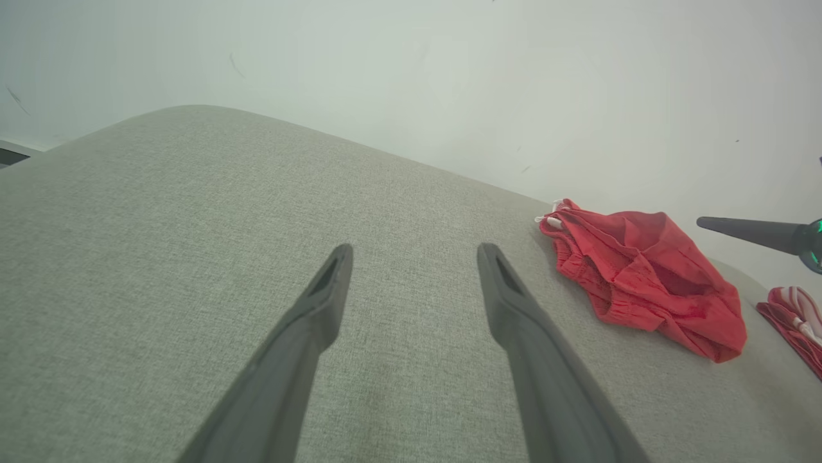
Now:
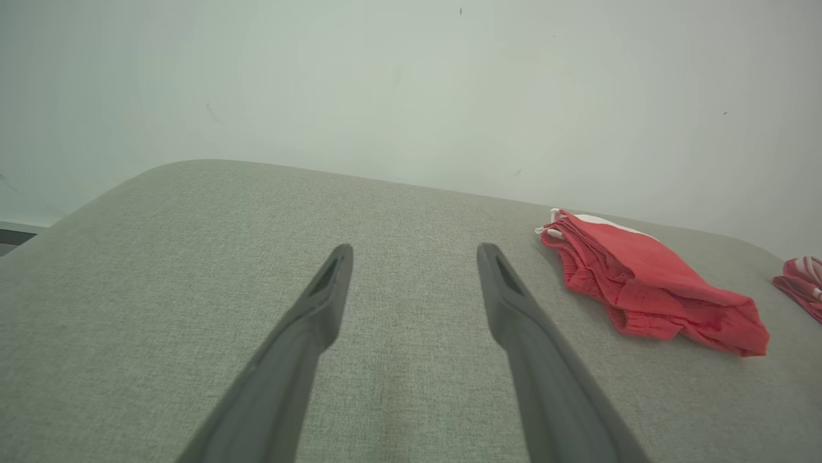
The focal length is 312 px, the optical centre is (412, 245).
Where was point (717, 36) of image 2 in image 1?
[743, 61]
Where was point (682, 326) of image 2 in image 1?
[663, 319]
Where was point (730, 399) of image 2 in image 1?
[697, 399]
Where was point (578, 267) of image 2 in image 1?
[572, 253]
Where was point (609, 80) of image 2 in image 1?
[630, 88]
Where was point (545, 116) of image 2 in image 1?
[562, 115]
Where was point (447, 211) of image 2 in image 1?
[451, 189]
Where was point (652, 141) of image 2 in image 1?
[663, 156]
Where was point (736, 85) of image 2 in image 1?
[754, 112]
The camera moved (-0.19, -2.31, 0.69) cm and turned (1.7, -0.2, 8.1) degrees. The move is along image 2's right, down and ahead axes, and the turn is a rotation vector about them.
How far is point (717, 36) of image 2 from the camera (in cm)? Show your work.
Same point in image 1: (743, 61)
Lens distortion: too large to triangulate
Depth ≈ 51.8 cm
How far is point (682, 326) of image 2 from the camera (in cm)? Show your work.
Same point in image 1: (663, 319)
Lens distortion: too large to triangulate
Depth ≈ 24.2 cm
